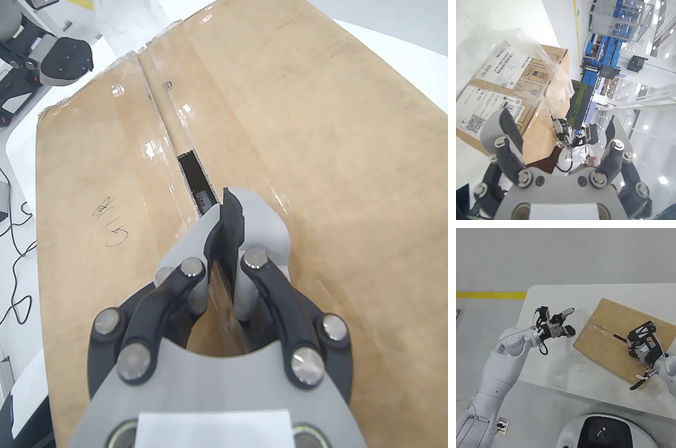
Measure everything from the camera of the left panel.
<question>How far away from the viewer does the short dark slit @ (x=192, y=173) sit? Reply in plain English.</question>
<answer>From the lens, the short dark slit @ (x=192, y=173) is about 14.0 cm away.</answer>
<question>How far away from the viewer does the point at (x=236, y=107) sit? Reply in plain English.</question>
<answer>From the lens, the point at (x=236, y=107) is about 13.9 cm away.</answer>
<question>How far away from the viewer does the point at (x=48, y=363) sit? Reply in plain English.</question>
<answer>From the lens, the point at (x=48, y=363) is about 12.4 cm away.</answer>
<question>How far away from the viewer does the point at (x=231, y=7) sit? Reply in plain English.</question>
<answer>From the lens, the point at (x=231, y=7) is about 15.8 cm away.</answer>
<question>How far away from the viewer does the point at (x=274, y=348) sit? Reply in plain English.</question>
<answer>From the lens, the point at (x=274, y=348) is about 6.4 cm away.</answer>
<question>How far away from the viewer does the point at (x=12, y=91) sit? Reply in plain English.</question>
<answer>From the lens, the point at (x=12, y=91) is about 153.6 cm away.</answer>
